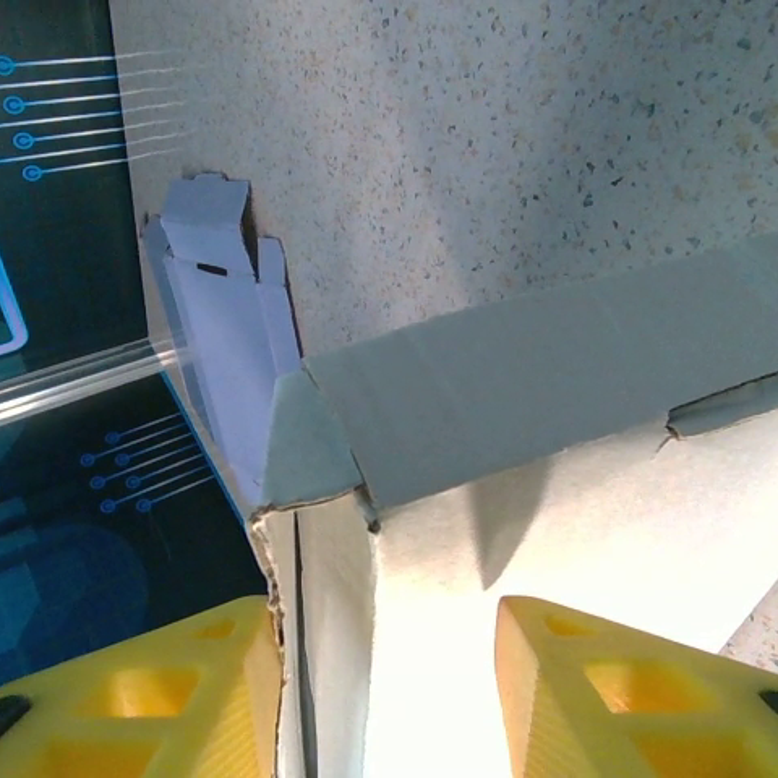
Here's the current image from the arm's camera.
Prompt: depth from camera for the paper box located at 626,446
No need to be exact.
Response: ~9 cm

Prompt: Teleop check: in the wrist view, should I jog up or down to line up with the paper box located at 626,446, and how far? No need to be exact.
Response: 3 cm up

Prompt: From the wrist camera view, is the paper box located at 626,446 on the gripper's left side?
Response: no

